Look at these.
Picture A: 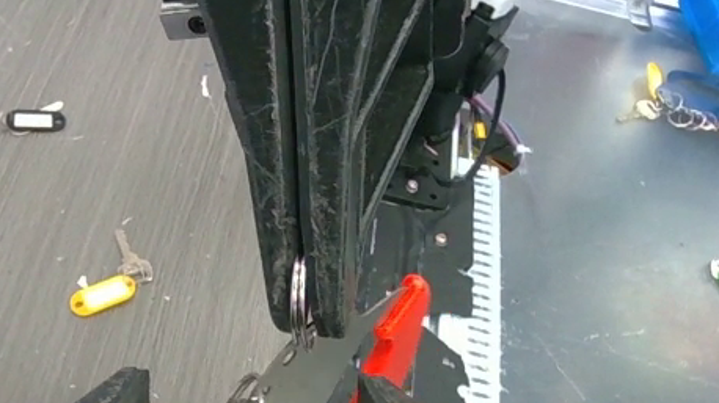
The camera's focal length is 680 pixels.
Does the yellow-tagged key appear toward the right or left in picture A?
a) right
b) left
b
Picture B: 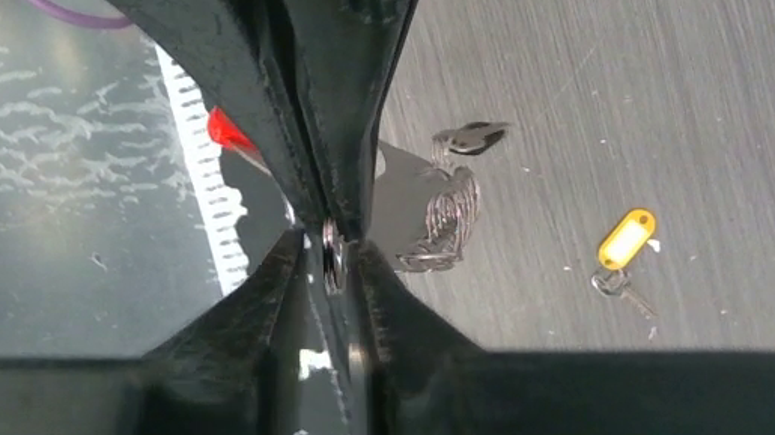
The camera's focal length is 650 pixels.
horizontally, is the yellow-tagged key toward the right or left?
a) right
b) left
a
